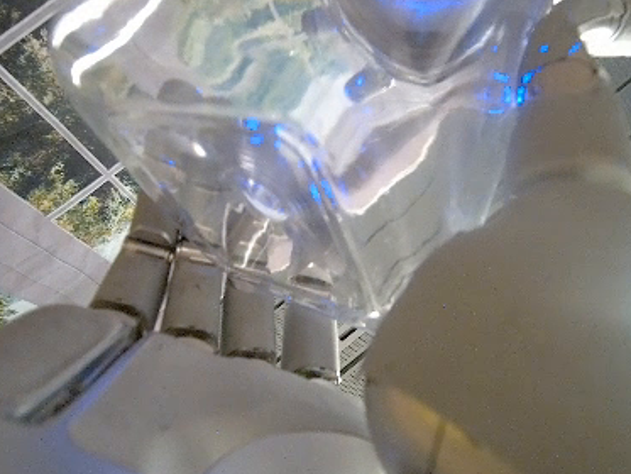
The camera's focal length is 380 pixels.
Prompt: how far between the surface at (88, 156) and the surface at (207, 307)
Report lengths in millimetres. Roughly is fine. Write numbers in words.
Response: Five hundred ninety-two millimetres.

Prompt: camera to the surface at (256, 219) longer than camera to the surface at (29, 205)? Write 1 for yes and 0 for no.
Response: 0

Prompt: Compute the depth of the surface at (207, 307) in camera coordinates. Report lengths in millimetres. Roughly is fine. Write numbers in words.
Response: One hundred two millimetres.

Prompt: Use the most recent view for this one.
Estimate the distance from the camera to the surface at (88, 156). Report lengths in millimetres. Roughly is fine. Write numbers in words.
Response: Five hundred eighty-four millimetres.

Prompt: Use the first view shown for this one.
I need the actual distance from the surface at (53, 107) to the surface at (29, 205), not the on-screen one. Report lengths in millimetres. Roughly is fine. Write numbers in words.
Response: One hundred fifty-three millimetres.

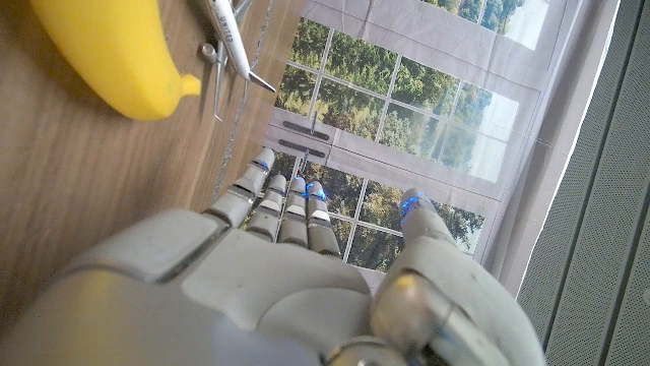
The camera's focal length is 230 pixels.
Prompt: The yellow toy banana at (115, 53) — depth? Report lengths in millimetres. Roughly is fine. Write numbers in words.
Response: Eighty-seven millimetres.

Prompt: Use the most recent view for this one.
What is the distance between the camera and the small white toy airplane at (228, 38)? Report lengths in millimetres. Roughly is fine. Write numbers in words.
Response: One hundred eighty-seven millimetres.

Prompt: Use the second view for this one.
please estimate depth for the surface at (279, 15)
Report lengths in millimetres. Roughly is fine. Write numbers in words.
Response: Three hundred ninety-three millimetres.

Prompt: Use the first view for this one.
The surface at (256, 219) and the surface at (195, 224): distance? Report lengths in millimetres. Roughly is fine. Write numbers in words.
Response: Nineteen millimetres.

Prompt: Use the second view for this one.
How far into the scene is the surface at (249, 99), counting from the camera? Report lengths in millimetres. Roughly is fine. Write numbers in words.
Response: Three hundred sixty-nine millimetres.

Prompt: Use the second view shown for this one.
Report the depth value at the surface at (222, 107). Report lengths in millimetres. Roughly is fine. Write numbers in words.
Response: Two hundred seventy-one millimetres.

